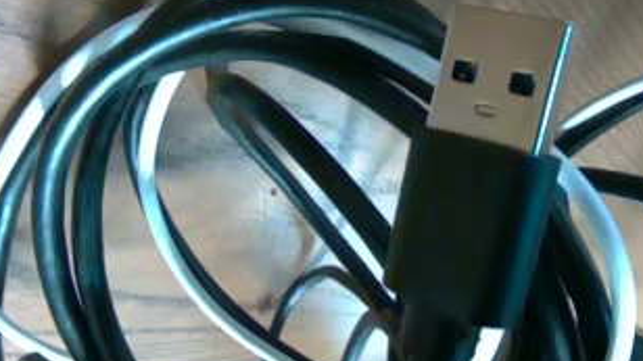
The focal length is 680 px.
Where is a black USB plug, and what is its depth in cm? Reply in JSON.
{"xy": [481, 172], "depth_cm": 8.9}
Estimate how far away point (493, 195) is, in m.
0.09
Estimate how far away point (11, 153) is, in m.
0.12
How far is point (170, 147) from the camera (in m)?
0.14
